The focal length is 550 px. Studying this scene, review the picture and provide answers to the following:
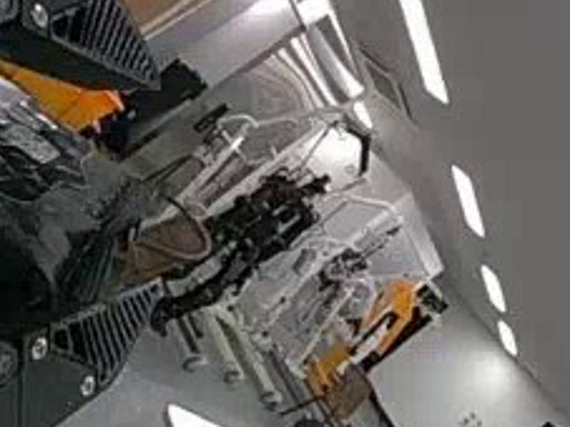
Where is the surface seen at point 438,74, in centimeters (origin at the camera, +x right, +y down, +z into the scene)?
(127.7, -116.2, 437.5)

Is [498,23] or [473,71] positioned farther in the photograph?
[473,71]

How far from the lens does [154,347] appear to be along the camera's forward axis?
126.54 inches

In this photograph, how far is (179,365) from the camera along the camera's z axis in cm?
334.1

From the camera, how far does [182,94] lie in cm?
541.9

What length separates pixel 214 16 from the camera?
5532 millimetres

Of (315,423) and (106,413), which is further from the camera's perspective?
(106,413)

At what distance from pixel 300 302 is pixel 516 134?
101.00 inches

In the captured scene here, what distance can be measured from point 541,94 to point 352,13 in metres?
2.580

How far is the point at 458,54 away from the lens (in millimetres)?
3820

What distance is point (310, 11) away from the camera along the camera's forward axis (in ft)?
17.036

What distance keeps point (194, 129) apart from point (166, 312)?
2.227m

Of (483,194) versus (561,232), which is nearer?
(561,232)

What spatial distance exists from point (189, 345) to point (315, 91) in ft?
9.811

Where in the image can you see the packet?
(8, 199)

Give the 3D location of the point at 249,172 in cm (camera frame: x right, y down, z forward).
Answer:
(-27.6, -34.7, 452.8)

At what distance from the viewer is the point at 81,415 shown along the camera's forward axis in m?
2.192

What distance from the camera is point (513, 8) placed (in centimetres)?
286.9
